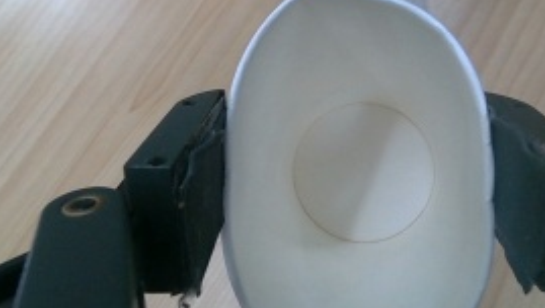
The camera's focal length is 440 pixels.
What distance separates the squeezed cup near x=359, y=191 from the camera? 0.138 m
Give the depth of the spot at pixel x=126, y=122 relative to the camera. 0.286 m
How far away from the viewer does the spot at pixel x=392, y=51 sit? 0.113 m
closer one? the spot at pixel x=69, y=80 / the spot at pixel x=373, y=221 The spot at pixel x=373, y=221
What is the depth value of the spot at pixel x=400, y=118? 0.133 m
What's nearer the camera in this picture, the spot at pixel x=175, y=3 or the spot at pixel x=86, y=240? The spot at pixel x=86, y=240
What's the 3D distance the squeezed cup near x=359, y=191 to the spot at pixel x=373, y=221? 0.010 m
